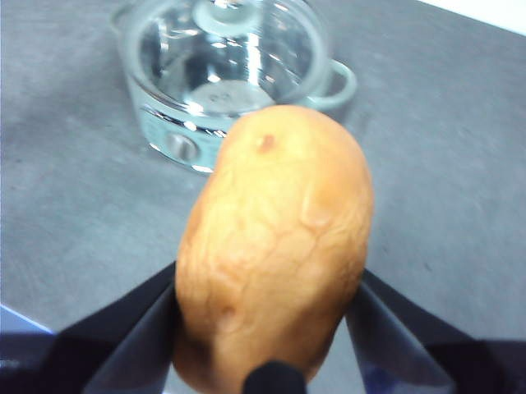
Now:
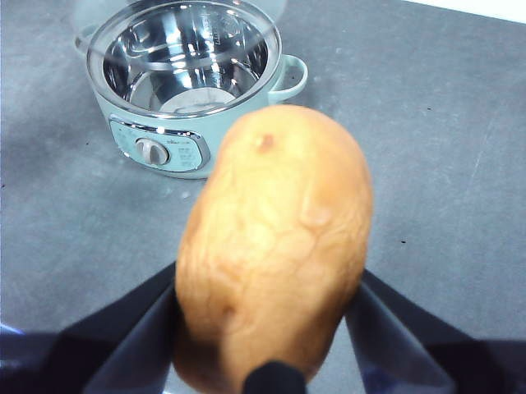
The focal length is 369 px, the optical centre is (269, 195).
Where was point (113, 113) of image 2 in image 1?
[145, 102]
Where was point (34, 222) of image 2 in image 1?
[48, 204]
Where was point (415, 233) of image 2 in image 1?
[441, 261]
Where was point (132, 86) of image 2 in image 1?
[166, 72]
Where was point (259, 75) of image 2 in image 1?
[299, 77]
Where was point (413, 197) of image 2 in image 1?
[443, 222]
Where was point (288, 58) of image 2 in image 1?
[333, 64]
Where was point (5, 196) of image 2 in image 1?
[20, 172]
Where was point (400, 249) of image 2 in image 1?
[425, 276]
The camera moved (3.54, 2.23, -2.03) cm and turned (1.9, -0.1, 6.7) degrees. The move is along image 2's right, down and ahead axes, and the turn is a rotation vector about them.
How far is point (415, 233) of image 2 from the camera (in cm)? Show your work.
Same point in image 1: (441, 261)
Lens distortion: small
Without the rotation = (441, 261) rotated by (-1.9, 0.1, -6.7) degrees = (450, 253)
Shift in x = 450 - 415 = 35 px
Pixels from centre = 450 - 269 = 181 px
Depth = (focal length * move right - pixels from centre * move ahead) / shift = (369 * 3.54 - 181 * (-2.03)) / 35 = (1306.26 - (-367.43)) / 35 = 1673.69 / 35 = 47.8 cm
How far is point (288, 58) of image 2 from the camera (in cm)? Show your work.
Same point in image 1: (333, 64)
Lens distortion: small
Without the rotation = (333, 64) rotated by (-1.9, 0.1, -6.7) degrees = (318, 71)
Shift in x = 318 - 288 = 30 px
Pixels from centre = 318 - 269 = 49 px
Depth = (focal length * move right - pixels from centre * move ahead) / shift = (369 * 3.54 - 49 * (-2.03)) / 30 = (1306.26 - (-99.47)) / 30 = 1405.73 / 30 = 46.9 cm
